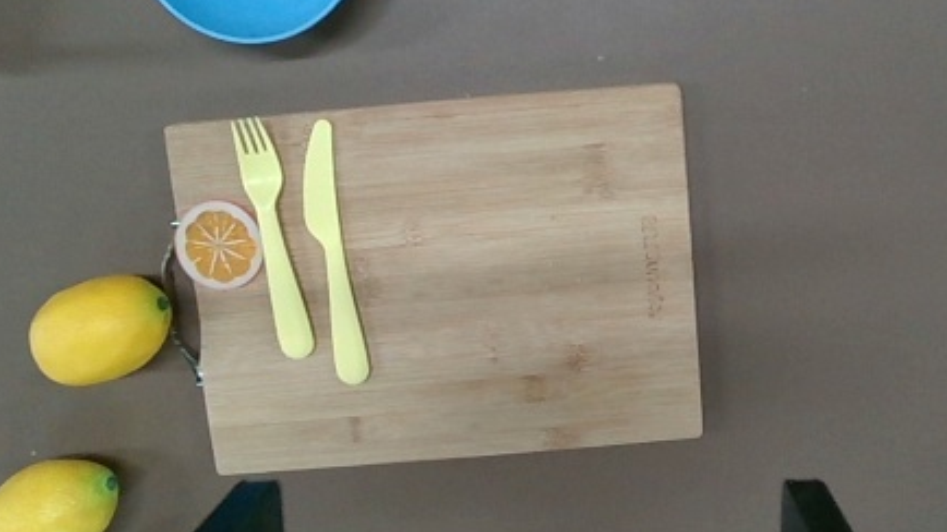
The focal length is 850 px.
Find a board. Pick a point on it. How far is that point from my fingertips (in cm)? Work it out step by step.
Where the fingertips would meet: pixel (534, 498), depth ≈ 16.4 cm
Board: pixel (450, 280), depth ≈ 55.2 cm
Ahead = object depth - fingertip depth = 55.2 - 16.4 = 38.8 cm
Right of the fingertips ≈ -7.9 cm
Down from the fingertips ≈ 0.3 cm
Distance = sqrt(ahead^2 + right^2 + down^2) = sqrt(38.8^2 + (-7.9)^2 + 0.3^2) = 39.6 cm
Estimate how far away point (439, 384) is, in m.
0.56
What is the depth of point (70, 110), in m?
0.55
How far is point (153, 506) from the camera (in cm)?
58.3
